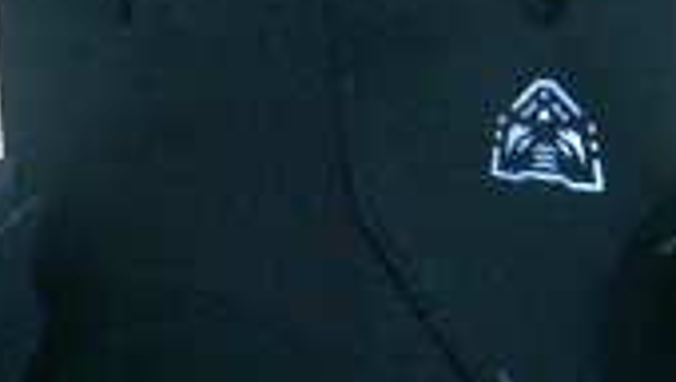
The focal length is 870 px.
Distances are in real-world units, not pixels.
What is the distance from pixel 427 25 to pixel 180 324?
0.169 ft

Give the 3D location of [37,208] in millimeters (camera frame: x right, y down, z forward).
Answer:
(-36, 2, 102)

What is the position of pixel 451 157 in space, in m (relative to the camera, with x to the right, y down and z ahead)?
(0.014, -0.004, 0.110)

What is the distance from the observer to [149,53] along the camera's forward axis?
114mm

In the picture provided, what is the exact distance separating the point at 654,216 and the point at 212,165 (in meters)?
0.055

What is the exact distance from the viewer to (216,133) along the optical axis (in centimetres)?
11.1

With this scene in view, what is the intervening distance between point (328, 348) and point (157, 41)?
47 millimetres

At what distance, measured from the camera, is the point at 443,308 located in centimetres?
10.2

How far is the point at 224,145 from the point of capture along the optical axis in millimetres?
110

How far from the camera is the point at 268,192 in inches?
4.25

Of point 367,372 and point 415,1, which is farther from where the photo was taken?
point 415,1

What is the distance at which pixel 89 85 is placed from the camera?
11.2 centimetres

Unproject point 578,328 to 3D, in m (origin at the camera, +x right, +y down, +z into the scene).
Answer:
(0.028, 0.016, 0.102)

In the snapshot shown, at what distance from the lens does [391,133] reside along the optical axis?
0.111m

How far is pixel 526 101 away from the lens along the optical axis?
4.48 inches

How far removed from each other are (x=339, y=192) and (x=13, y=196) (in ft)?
0.127

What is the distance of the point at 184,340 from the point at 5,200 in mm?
26

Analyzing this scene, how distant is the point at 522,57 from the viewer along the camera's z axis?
0.382 feet

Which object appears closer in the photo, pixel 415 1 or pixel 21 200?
pixel 21 200
